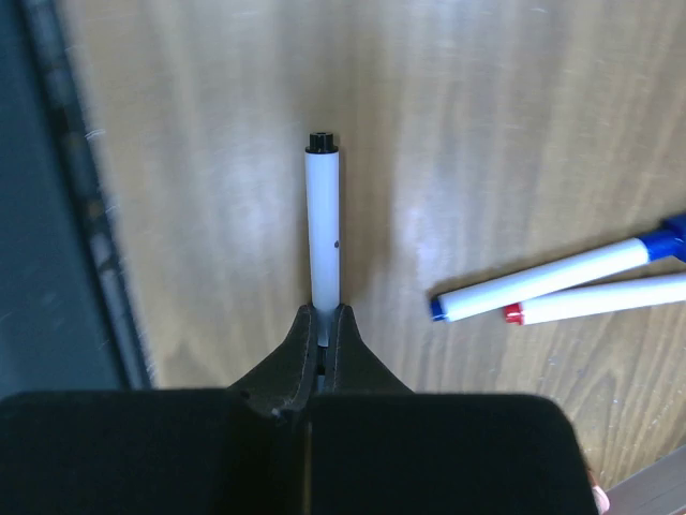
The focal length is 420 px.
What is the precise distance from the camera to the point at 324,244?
0.427 ft

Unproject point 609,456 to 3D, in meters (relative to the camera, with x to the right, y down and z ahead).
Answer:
(0.120, 0.090, 0.190)

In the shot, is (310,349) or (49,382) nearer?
(310,349)

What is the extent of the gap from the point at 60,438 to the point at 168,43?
118 mm

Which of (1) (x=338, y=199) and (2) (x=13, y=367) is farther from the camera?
(2) (x=13, y=367)

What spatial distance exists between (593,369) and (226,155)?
161 mm

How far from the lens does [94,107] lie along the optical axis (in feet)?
0.41

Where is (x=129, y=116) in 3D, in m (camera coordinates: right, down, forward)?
(-0.066, -0.044, 0.127)

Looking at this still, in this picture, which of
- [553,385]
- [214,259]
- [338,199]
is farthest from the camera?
[553,385]

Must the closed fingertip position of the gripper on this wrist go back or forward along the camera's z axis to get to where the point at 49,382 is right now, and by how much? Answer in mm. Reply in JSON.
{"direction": "forward", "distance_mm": 28}

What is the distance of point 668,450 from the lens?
0.19 metres

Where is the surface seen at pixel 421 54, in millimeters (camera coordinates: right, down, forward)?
(21, -58, 118)

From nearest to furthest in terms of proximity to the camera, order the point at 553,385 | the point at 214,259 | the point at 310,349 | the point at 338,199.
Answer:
1. the point at 310,349
2. the point at 338,199
3. the point at 214,259
4. the point at 553,385

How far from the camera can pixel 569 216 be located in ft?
0.45

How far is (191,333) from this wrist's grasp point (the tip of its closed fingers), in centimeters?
5.7

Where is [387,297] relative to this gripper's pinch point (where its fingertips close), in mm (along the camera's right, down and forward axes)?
(21, -6, 5)

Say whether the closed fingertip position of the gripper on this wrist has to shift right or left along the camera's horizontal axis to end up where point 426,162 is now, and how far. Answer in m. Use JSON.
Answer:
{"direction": "right", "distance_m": 0.031}

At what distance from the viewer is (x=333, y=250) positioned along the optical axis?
5.21 inches

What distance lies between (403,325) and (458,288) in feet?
0.08

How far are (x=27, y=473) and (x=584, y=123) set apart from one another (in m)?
0.15

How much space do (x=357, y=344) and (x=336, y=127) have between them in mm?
66

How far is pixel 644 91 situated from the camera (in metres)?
0.12

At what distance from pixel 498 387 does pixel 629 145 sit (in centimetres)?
10.1

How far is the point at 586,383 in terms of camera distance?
0.17 metres

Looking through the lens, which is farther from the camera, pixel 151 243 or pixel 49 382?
pixel 49 382

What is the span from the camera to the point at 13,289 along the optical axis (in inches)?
6.14

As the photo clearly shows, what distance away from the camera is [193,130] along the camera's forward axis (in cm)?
12.9
